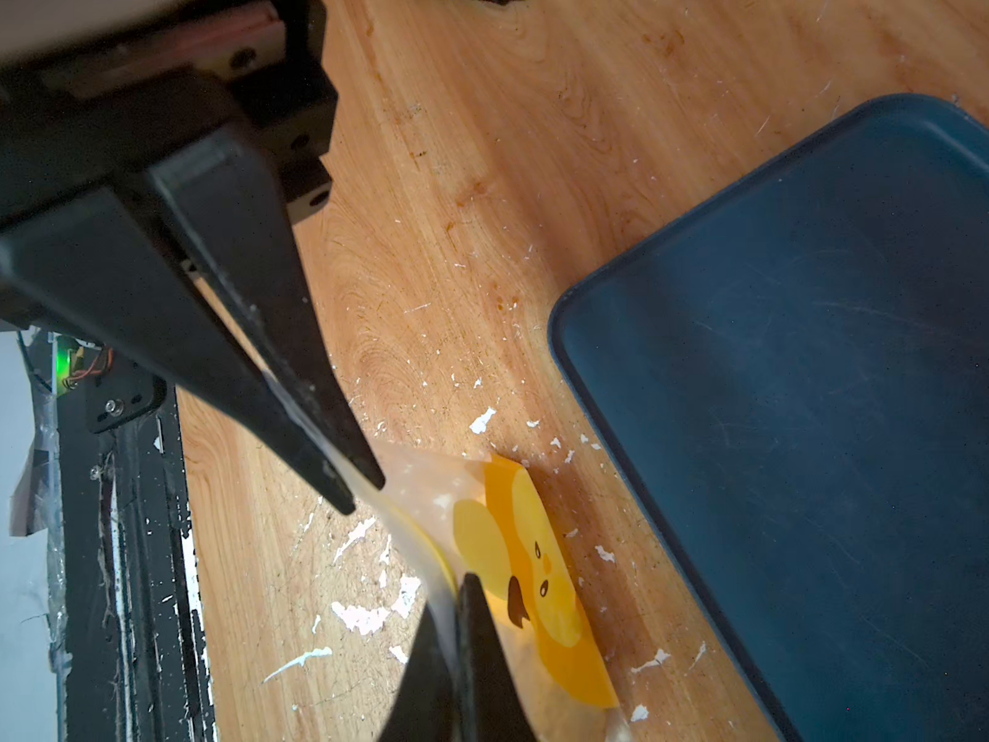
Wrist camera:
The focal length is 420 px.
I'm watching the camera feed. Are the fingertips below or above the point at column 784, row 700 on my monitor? above
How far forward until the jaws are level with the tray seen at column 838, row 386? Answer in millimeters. 139
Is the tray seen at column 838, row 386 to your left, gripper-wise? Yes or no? no
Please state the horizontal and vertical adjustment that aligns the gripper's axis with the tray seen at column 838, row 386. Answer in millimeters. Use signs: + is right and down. [210, 26]
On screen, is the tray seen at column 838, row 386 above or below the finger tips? above
